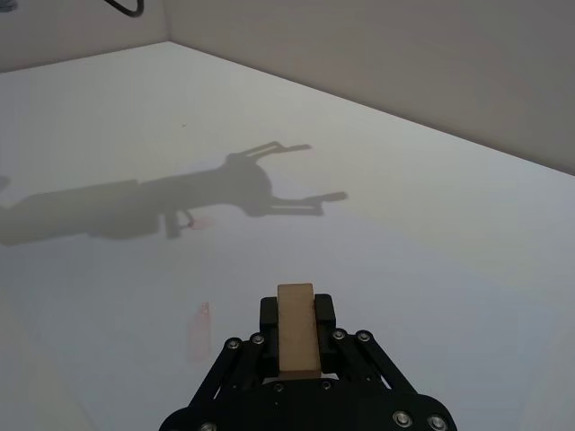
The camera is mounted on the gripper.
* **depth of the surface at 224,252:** 0.242 m
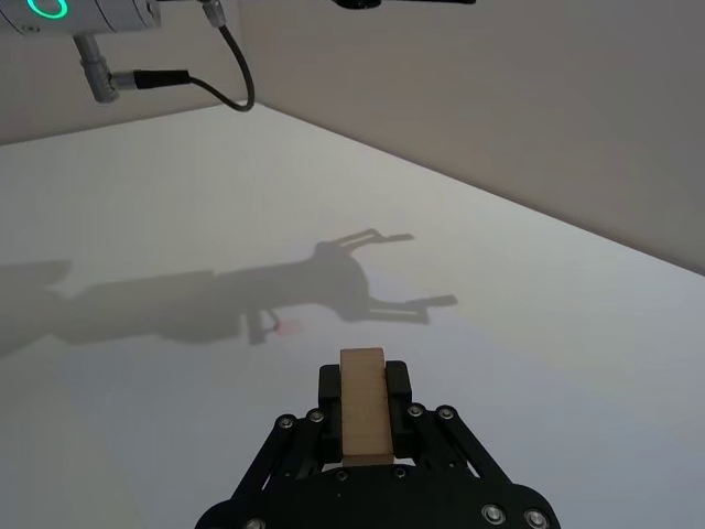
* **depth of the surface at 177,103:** 0.648 m
